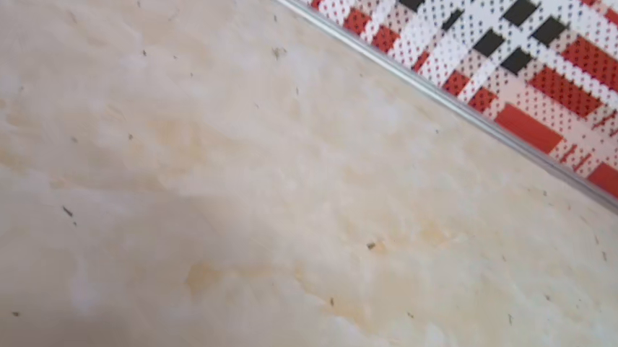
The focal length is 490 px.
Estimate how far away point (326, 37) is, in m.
0.381
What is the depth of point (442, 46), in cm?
44.4
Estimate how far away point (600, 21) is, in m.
0.394
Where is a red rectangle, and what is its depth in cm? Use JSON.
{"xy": [516, 122], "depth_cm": 46.9}
